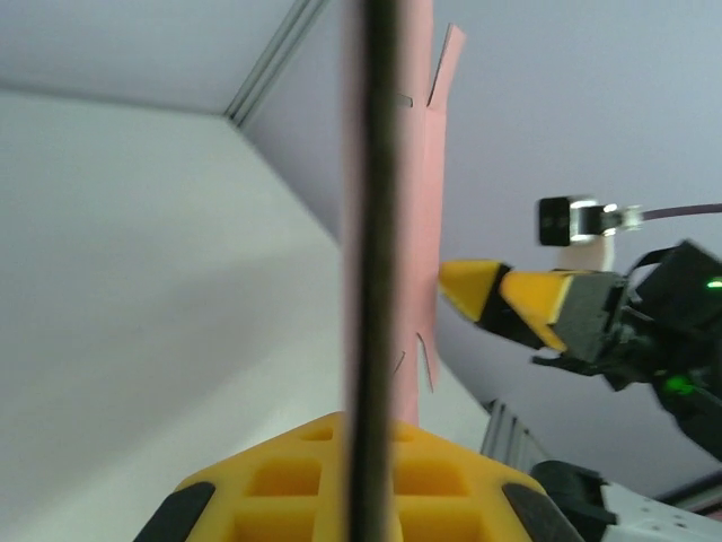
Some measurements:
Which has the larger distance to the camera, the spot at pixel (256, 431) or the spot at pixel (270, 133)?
the spot at pixel (270, 133)
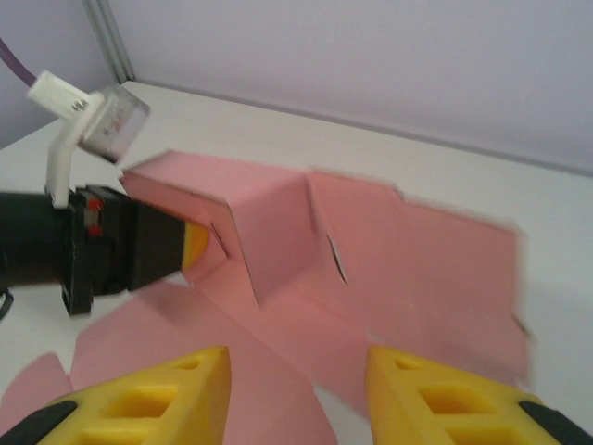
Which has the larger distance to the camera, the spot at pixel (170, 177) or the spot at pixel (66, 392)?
the spot at pixel (66, 392)
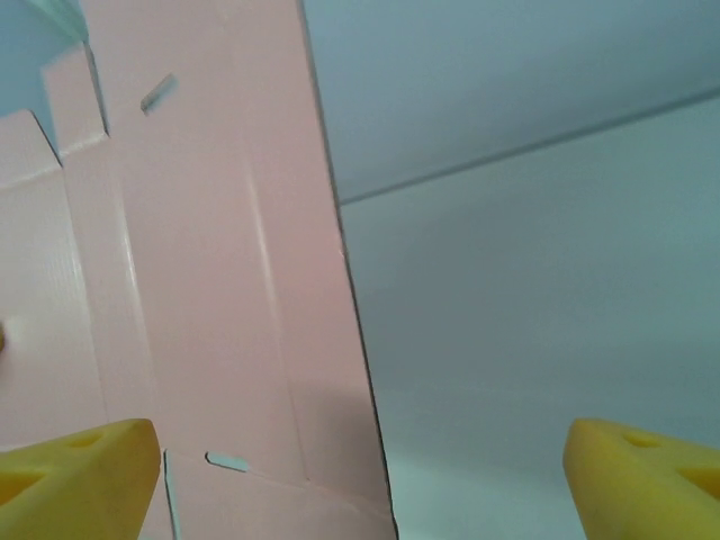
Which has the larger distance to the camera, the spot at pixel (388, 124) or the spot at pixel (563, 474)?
the spot at pixel (388, 124)
